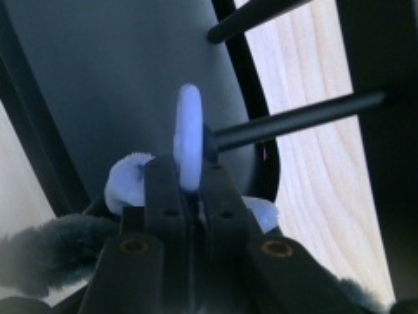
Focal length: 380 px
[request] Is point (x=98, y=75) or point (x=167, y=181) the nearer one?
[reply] Point (x=167, y=181)
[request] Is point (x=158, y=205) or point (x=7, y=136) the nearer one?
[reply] Point (x=158, y=205)
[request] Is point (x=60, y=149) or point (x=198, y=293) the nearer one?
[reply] Point (x=198, y=293)
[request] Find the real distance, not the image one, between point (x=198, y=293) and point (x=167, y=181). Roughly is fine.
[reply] Around 30 millimetres
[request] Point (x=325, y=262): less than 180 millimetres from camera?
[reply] No
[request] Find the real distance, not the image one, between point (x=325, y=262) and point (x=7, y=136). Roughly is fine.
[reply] Around 262 millimetres
